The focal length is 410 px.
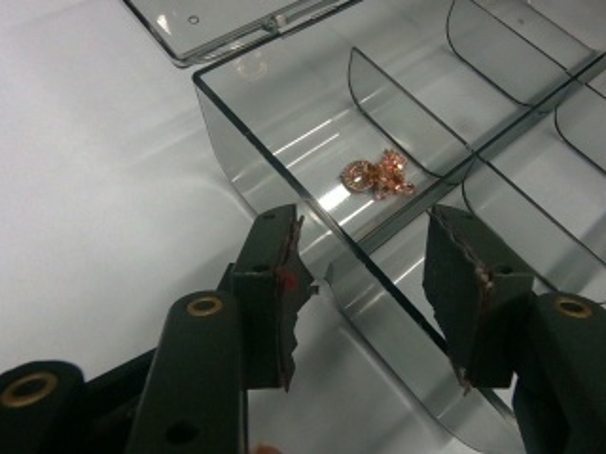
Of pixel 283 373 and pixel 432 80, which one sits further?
pixel 432 80

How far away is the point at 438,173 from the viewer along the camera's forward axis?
151mm

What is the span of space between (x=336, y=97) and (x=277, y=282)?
0.378ft

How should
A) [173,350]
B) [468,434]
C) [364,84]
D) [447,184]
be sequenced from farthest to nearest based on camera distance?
[364,84] > [447,184] > [468,434] > [173,350]

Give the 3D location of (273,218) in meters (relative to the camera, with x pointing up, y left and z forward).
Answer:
(0.002, 0.006, 0.089)

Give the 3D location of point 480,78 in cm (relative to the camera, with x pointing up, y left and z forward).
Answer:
(6.6, -7.9, 17.8)

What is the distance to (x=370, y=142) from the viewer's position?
0.158 metres

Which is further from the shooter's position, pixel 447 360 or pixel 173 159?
pixel 173 159

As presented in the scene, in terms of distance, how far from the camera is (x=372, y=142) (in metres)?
0.158

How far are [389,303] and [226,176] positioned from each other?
0.279 ft

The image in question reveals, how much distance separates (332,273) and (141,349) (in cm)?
6.2

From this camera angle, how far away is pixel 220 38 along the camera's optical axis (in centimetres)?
18.3

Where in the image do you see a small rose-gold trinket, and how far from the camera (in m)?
(379,176), 0.149 m

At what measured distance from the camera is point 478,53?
0.174 m

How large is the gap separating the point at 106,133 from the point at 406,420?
0.144 meters

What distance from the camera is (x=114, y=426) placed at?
6.3cm

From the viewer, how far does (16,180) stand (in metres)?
0.148

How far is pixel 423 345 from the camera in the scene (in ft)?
0.283
